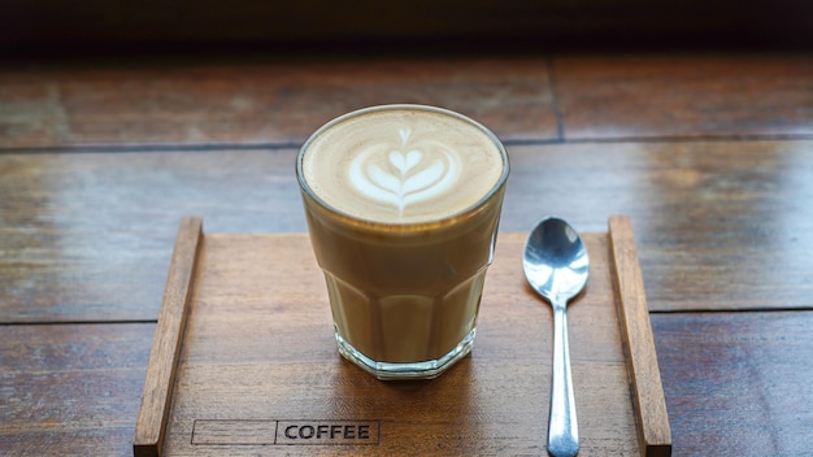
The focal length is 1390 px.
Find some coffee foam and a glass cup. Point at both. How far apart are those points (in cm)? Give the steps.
Coffee foam: at (401, 164), depth ≈ 56.7 cm
Glass cup: at (403, 233), depth ≈ 52.1 cm
Gap in the image plane ≈ 2.8 cm
Depth gap = 56.7 - 52.1 = 4.6 cm
Total distance = √(gap in the image plane² + depth gap²) = √(2.8² + 4.6²) = 5.4 cm
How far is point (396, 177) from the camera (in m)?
0.56
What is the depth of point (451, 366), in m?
0.59
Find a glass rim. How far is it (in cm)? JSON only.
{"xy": [400, 107], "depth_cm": 59.4}
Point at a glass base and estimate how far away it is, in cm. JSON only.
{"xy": [407, 368], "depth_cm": 58.8}
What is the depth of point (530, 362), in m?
0.59
